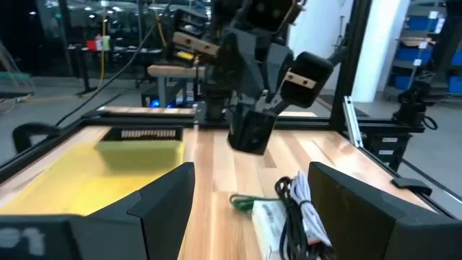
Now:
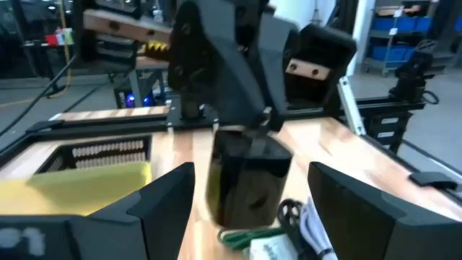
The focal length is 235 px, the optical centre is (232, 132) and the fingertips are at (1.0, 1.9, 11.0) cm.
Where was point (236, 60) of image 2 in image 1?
[254, 67]
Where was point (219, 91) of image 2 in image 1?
[243, 83]
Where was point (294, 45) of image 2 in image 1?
[291, 63]
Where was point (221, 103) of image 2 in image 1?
[242, 88]
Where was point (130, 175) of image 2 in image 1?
[168, 151]
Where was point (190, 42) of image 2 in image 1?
[229, 54]
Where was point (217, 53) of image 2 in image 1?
[244, 61]
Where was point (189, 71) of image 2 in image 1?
[226, 70]
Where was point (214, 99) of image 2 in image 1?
[239, 86]
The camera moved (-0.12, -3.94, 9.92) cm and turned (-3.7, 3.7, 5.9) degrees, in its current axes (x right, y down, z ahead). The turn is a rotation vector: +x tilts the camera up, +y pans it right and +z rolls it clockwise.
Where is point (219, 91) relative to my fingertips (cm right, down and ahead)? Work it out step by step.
Match in image 1: (243, 83)
Lens distortion: small
With the camera's turn undone = (243, 83) rotated by (3.7, -3.7, -5.9) degrees = (222, 67)
Disparity in y = 67 - 91 = -24 px
Pixels from centre = 67 - 132 = -65 px
Depth = (focal length · move down - pixels from centre · move ahead) / disparity = (235 · (-3.94) - (-65) · 9.92) / (-24) = (-925.9 - (-644.8)) / (-24) = -281.1 / (-24) = 11.7 cm
Right of the camera = (x - centre x) · depth / focal length = (219 - 232) · 11.7 / 235 = -0.6 cm
Down from the camera = (y - centre y) · depth / focal length = (91 - 132) · 11.7 / 235 = -2.0 cm
From the fingertips = (right, down, depth) - fingertips = (-0.6, -2.0, 11.7) - (1.0, 1.9, 11.0) = (-1.6, -3.9, 0.7) cm
Between the fingers? no
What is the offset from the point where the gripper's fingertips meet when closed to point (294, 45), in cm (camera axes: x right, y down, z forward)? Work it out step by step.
Match in image 1: (291, 63)
Lens distortion: small
With the camera's turn undone = (291, 63) rotated by (3.7, -3.7, -5.9) degrees = (268, 42)
Disparity in x = 268 - 294 = -26 px
Pixels from centre = 268 - 232 = 36 px
Depth = (focal length · move right - pixels from centre · move ahead) / disparity = (235 · (-0.12) - 36 · 9.92) / (-26) = (-28.2 - 357.12) / (-26) = -385.32 / (-26) = 14.8 cm
Right of the camera = (x - centre x) · depth / focal length = (294 - 232) · 14.8 / 235 = 3.9 cm
Down from the camera = (y - centre y) · depth / focal length = (45 - 132) · 14.8 / 235 = -5.5 cm
From the fingertips = (right, down, depth) - fingertips = (3.9, -5.5, 14.8) - (1.0, 1.9, 11.0) = (2.9, -7.4, 3.8) cm
Between the fingers? no
